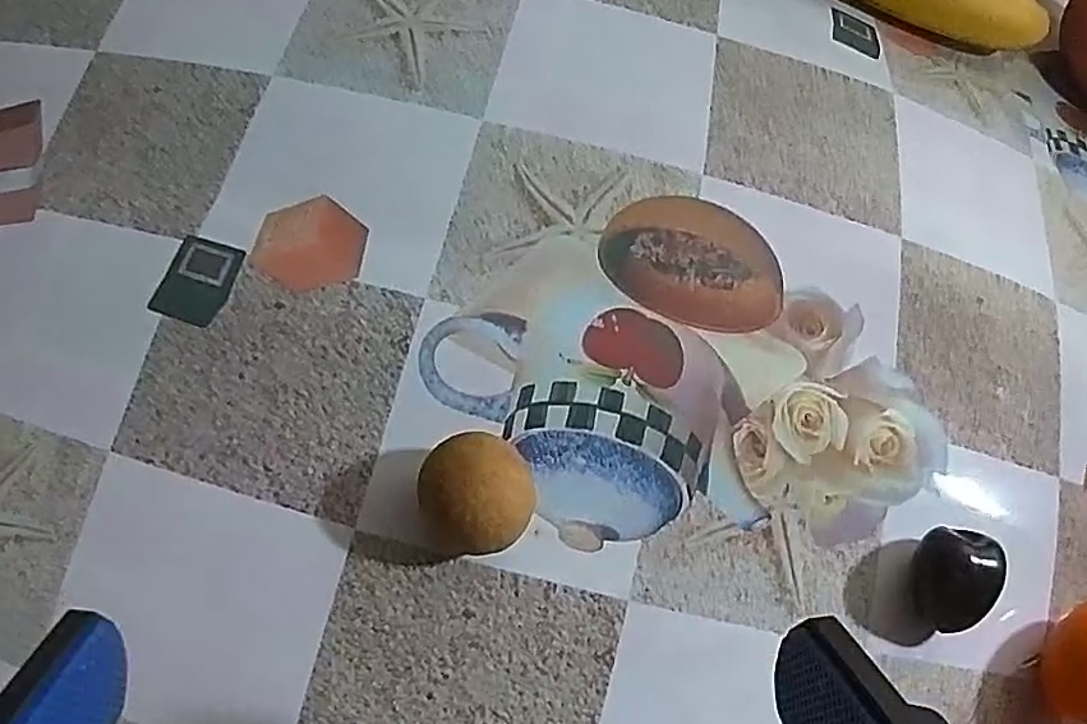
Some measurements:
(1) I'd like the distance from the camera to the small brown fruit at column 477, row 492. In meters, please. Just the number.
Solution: 0.165
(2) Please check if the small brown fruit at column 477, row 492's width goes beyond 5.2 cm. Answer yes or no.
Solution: no
